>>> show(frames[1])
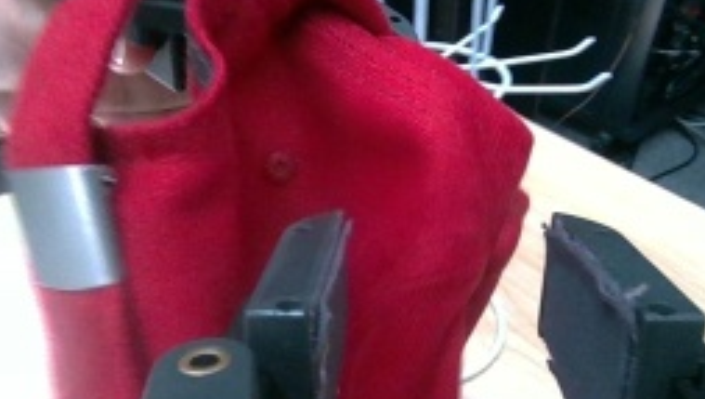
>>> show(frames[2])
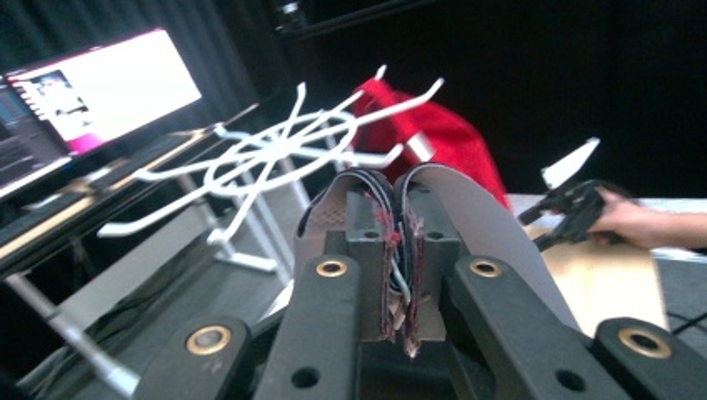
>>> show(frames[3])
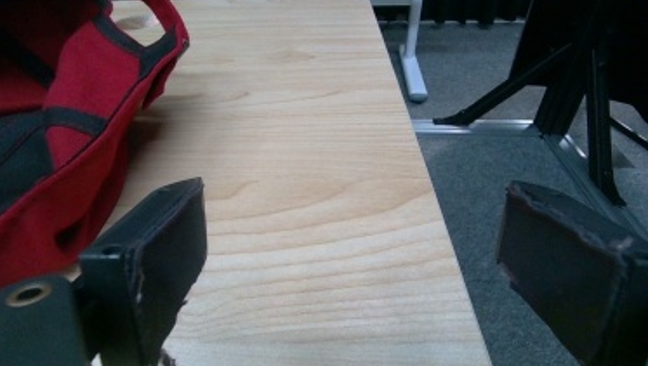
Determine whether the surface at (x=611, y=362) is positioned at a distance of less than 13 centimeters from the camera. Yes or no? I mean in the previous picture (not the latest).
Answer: Yes
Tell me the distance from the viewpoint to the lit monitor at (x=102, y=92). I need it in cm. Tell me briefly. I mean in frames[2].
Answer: It's 144.6 centimeters away.
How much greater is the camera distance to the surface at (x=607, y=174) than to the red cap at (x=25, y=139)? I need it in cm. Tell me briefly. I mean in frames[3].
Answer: The gap is 84.3 centimeters.
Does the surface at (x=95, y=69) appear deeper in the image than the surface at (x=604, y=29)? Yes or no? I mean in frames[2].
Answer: Yes
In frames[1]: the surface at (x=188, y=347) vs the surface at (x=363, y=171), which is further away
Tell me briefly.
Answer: It's the surface at (x=363, y=171).
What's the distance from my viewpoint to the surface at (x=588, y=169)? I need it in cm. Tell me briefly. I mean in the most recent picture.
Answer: Maybe 109.8 centimeters.
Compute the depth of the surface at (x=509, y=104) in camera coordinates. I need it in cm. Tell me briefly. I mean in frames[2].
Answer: About 127.2 centimeters from the camera.
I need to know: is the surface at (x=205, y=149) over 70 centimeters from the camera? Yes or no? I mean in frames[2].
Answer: Yes
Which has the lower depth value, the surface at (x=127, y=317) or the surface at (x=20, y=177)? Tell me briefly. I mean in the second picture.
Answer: the surface at (x=20, y=177)
